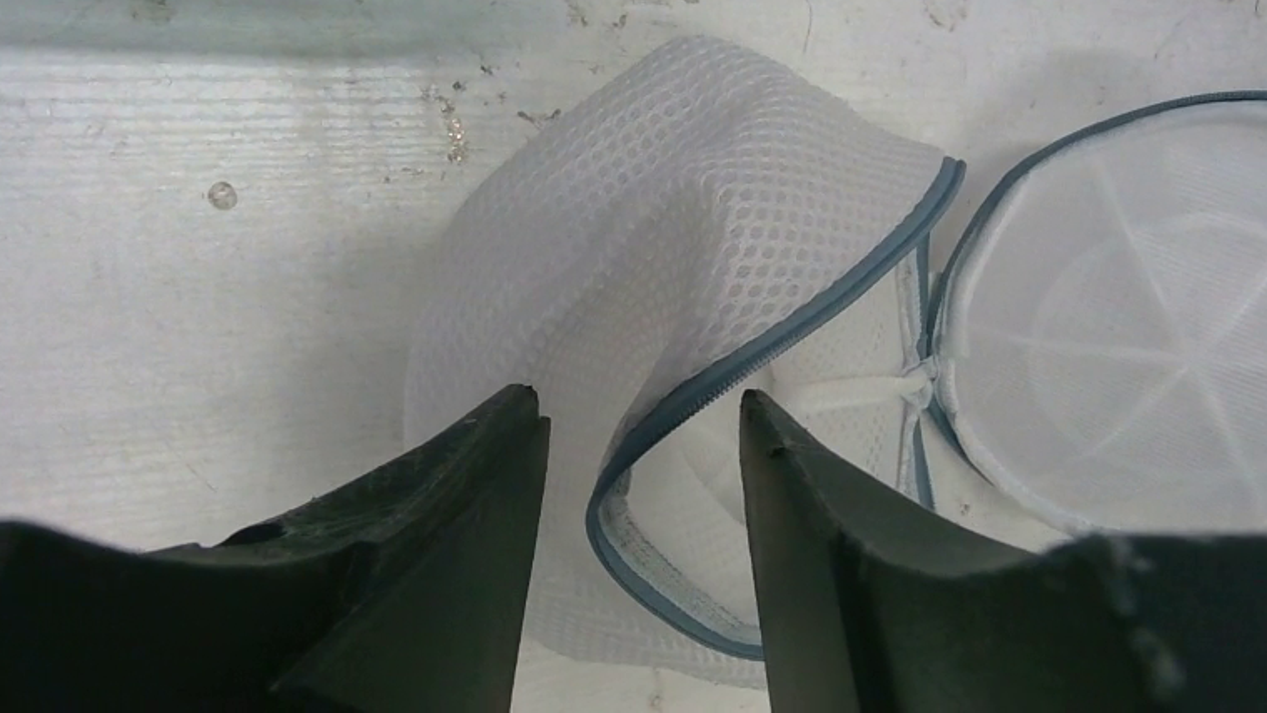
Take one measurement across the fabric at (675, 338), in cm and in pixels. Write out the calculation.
Actual span ≈ 16.7 cm
Edges: (624, 661), (723, 43)
Span in the image = √((723 − 624)² + (661 − 43)²) = 626 px
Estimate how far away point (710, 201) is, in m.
0.145
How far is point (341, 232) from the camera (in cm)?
19.7
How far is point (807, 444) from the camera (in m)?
0.107
